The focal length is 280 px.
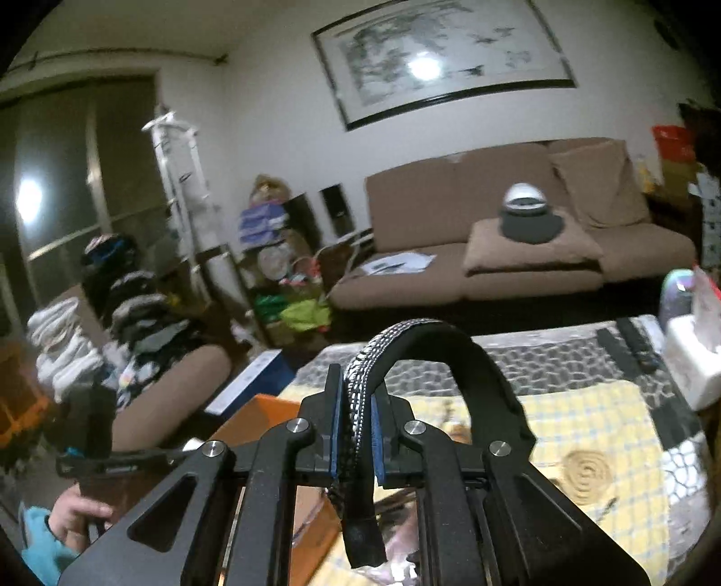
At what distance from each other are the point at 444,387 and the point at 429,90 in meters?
1.776

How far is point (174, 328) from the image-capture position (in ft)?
3.086

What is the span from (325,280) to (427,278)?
20.44 inches

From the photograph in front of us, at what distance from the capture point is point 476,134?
4.524 feet

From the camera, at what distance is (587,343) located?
424 millimetres

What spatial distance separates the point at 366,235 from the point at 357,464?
1758 mm

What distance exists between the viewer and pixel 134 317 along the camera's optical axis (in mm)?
851

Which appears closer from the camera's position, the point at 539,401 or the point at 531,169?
the point at 539,401

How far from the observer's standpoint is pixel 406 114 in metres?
1.498

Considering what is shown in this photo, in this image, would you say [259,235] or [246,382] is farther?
[259,235]

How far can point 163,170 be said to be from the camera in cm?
92.9

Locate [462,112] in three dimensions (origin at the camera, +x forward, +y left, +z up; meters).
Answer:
(1.354, -0.677, 1.167)

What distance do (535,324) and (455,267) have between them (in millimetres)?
419

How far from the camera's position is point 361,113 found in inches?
63.15

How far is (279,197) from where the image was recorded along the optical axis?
1908 mm

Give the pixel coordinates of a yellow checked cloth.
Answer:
[586, 415]

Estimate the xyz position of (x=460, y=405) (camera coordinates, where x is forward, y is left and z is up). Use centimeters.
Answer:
(43.3, -18.6, -18.5)

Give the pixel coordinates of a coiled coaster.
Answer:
[586,469]

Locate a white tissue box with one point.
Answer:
(690,356)

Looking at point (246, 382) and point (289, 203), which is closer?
point (246, 382)

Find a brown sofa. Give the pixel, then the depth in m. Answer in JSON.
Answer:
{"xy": [484, 286], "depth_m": 0.958}
